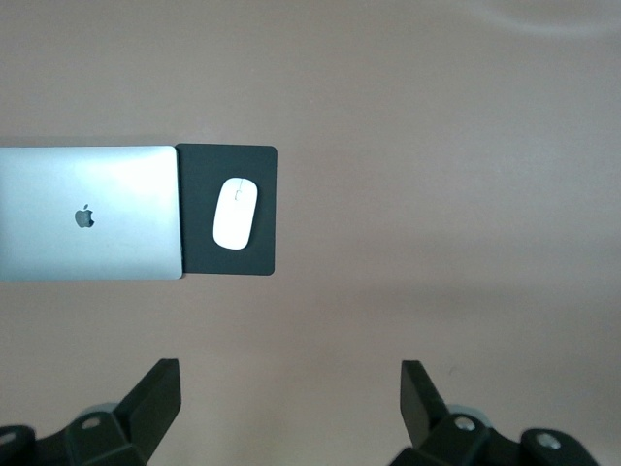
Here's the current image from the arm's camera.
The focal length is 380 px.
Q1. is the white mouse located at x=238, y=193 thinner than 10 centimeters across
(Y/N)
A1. Y.

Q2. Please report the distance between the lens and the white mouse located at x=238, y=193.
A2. 58.9 centimeters.

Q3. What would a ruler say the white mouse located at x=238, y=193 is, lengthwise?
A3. 11.1 centimeters.

